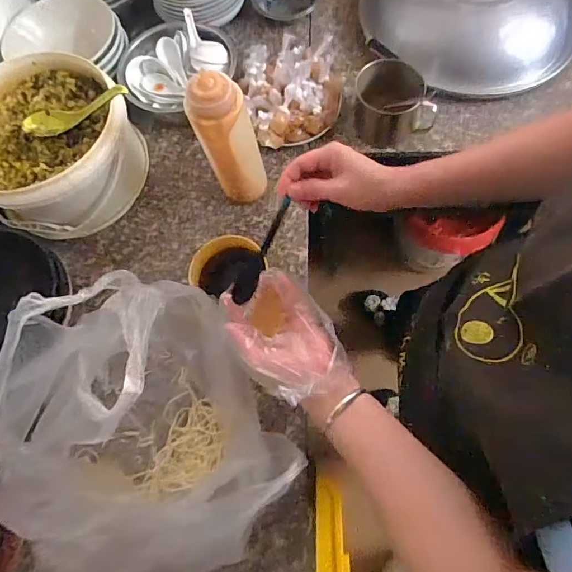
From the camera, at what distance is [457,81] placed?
71.7 cm

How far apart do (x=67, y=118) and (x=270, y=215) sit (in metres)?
0.316

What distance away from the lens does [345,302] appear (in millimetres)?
1418

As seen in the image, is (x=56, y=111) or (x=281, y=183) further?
(x=56, y=111)

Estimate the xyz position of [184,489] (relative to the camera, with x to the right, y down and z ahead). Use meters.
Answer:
(-0.114, 0.228, 0.567)

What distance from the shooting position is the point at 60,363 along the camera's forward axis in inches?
18.97

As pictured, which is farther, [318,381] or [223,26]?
[223,26]

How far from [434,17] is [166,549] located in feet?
2.660

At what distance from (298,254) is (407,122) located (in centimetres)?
28.2

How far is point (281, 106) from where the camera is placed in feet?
2.169

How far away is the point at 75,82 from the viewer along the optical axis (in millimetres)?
635

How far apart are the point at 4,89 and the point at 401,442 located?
70.8cm

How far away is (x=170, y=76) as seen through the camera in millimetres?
708

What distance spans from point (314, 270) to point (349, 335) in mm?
227

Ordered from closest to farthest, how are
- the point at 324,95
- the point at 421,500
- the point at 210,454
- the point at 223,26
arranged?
1. the point at 421,500
2. the point at 210,454
3. the point at 324,95
4. the point at 223,26

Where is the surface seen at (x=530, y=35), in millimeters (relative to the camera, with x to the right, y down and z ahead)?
(413, -423, 677)

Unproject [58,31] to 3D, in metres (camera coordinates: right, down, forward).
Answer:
(-0.380, -0.430, 0.725)

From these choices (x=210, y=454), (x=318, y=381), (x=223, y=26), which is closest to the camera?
(x=318, y=381)

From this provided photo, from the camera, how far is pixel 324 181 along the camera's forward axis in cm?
43.6

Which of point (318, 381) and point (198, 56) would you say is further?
point (198, 56)

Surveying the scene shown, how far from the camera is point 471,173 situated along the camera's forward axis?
41.3 cm

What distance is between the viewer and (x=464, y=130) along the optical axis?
0.704m

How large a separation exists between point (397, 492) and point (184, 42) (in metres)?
0.710
